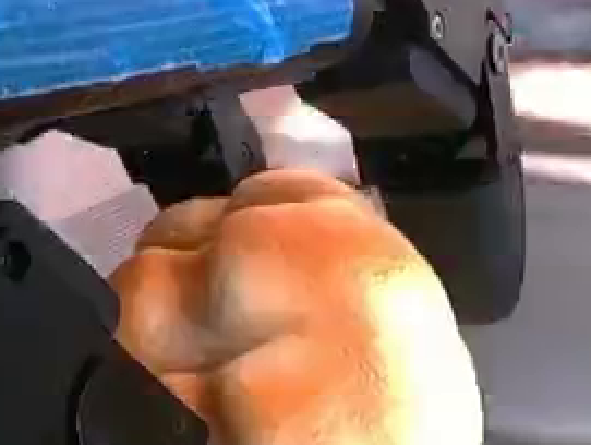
Looking through the camera, pixel x=531, y=38 is about 1224 mm away.
From the look of it, pixel x=563, y=404 is 1003 mm from the camera.
The picture puts pixel x=565, y=182 at a depth of 889 mm.
The distance from the camera to pixel x=561, y=193 comes out to 893 mm.
The z-distance from the camera to pixel x=548, y=35 is 1221 mm.
